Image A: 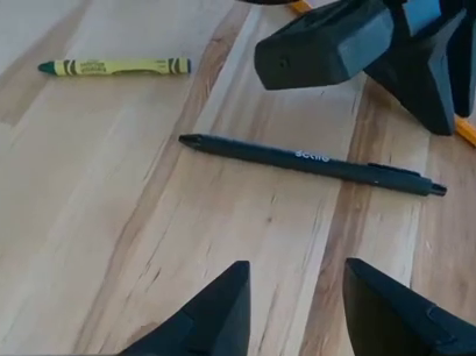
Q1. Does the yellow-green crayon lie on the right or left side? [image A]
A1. Left

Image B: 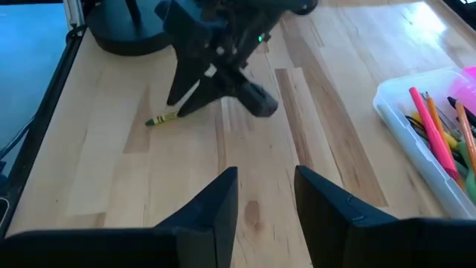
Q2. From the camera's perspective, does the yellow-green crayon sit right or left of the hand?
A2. Left

